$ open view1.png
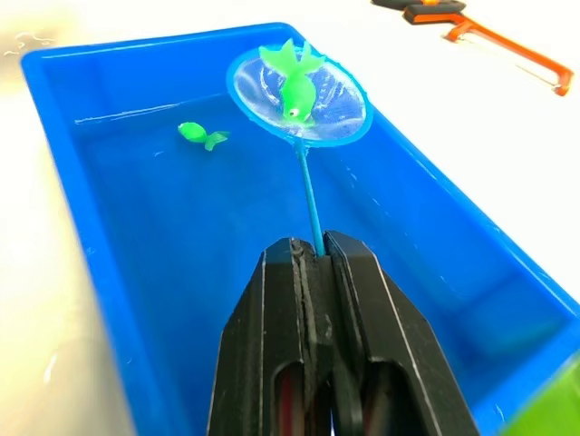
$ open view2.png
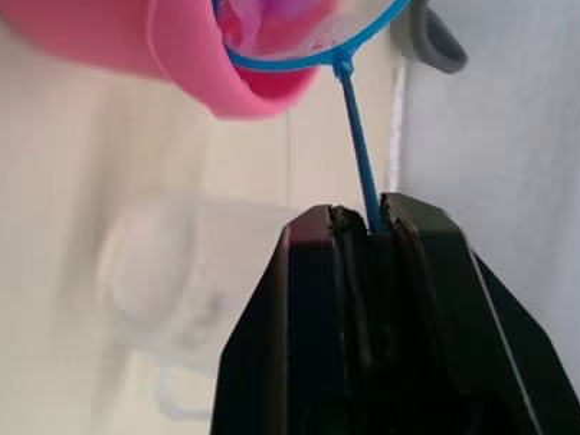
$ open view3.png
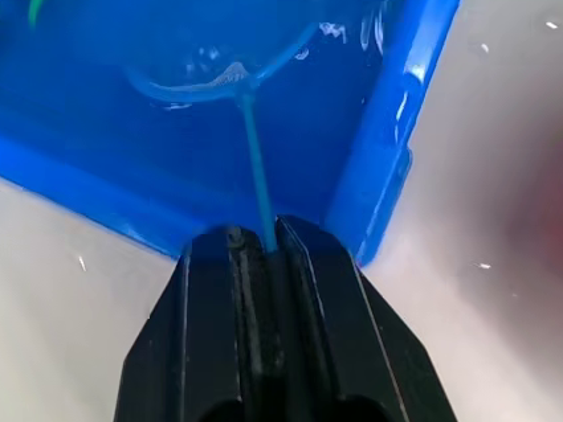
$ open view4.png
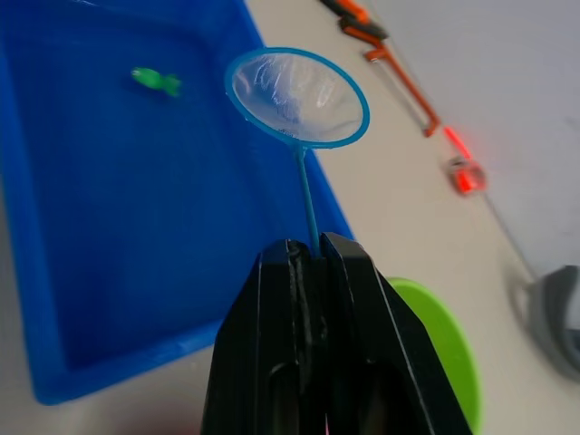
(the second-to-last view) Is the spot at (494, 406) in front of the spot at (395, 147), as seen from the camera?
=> No.
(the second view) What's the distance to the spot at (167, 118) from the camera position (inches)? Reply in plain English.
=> 10.8 in from the camera.
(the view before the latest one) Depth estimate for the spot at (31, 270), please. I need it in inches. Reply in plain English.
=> The depth is 8.2 in.
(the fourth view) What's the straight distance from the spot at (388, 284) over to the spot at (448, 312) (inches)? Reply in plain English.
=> Straight line: 9.7 in.
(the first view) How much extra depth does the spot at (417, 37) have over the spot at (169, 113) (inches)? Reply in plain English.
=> By about 8.7 in.
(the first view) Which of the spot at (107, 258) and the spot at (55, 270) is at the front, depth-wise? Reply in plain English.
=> Closer: the spot at (107, 258)
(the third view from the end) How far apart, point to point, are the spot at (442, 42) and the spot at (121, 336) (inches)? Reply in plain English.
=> I get 19.0 in.
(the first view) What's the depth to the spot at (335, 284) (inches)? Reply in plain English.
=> 2.9 in from the camera.
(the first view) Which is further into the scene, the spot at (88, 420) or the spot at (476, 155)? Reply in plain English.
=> The more distant is the spot at (476, 155).
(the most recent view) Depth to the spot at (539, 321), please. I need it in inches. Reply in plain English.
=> It's about 19.1 in away.
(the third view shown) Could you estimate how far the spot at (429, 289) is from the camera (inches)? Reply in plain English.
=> Looks like 7.0 in.
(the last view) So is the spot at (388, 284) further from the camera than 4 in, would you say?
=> No.
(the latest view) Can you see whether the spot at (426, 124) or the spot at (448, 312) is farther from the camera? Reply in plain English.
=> The spot at (426, 124), it's more distant.
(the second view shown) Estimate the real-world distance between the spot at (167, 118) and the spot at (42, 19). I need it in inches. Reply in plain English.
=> My estimate is 4.3 in.
